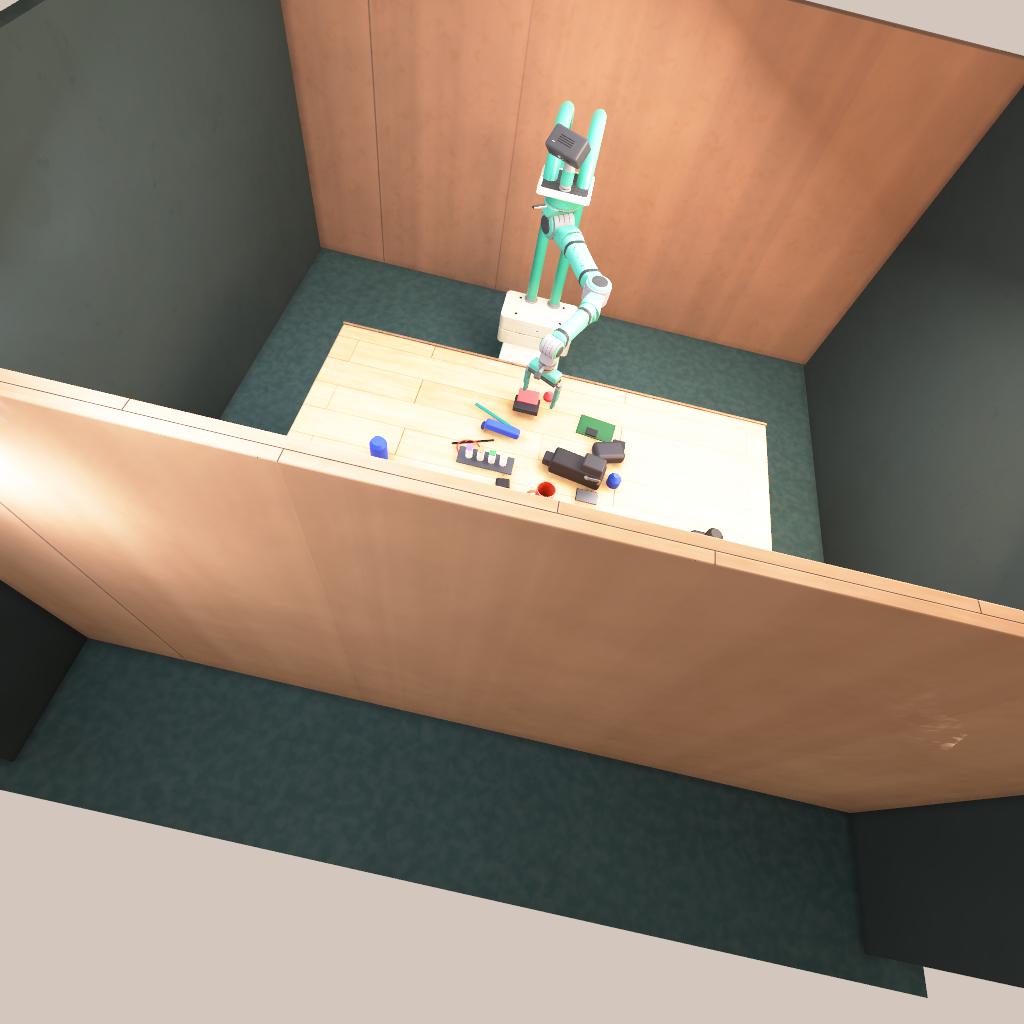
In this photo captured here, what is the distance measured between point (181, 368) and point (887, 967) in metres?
4.027

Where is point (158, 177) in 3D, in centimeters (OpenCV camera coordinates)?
(-142.1, -134.5, 235.0)

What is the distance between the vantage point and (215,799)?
234.4 cm

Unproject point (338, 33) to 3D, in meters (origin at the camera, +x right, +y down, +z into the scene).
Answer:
(-0.888, -2.450, 2.993)

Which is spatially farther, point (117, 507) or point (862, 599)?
point (117, 507)

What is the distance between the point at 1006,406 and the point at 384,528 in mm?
2531

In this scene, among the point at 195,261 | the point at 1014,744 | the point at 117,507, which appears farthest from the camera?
the point at 195,261

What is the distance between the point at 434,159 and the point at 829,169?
2.179 meters

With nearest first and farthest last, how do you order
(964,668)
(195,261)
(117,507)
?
1. (964,668)
2. (117,507)
3. (195,261)

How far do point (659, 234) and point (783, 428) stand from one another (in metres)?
1.464

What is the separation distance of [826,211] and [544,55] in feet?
5.711

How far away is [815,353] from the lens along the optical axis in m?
4.016

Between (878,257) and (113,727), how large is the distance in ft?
15.094

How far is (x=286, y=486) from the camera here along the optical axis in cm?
110.0

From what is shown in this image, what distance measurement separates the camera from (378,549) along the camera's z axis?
4.118ft

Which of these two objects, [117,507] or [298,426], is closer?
[117,507]

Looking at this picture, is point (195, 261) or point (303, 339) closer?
point (195, 261)

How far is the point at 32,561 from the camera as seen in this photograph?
1795 mm

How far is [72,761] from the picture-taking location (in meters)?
2.344

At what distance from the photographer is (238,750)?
8.017ft

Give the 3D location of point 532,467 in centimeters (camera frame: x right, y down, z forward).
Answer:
(8.4, -18.3, 239.7)

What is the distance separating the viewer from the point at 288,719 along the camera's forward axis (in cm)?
253.0

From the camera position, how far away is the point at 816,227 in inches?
131.93
